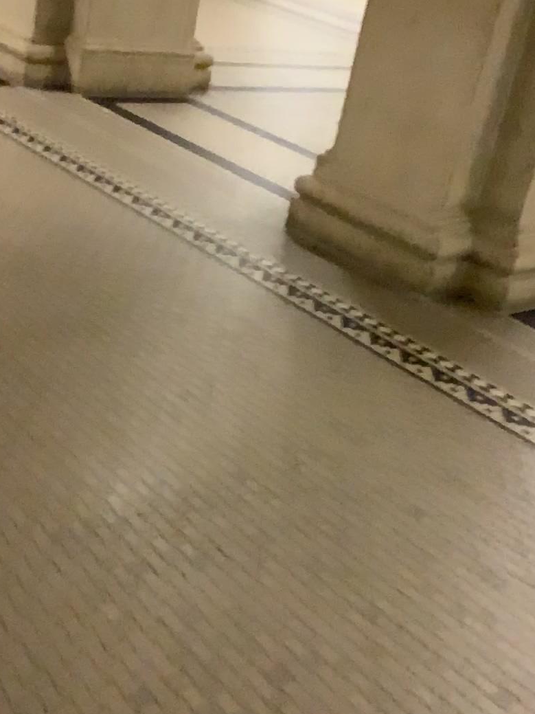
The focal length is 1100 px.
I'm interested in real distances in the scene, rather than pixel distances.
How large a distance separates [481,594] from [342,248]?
6.32ft

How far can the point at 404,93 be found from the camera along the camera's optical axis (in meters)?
3.73

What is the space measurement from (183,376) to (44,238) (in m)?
0.98

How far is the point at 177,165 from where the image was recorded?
15.2 ft

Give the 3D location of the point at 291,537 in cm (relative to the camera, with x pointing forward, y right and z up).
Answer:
(225, 5, -37)

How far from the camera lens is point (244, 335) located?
3.14 metres

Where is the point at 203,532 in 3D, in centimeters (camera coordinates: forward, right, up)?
(221, -13, -35)

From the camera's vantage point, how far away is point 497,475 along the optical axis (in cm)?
268

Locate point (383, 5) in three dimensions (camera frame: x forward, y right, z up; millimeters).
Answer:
(3734, 395, 1193)

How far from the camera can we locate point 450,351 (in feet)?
10.9

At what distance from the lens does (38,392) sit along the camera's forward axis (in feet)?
8.42

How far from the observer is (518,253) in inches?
149

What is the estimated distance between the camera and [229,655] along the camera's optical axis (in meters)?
1.88

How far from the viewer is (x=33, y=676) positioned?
68.3 inches
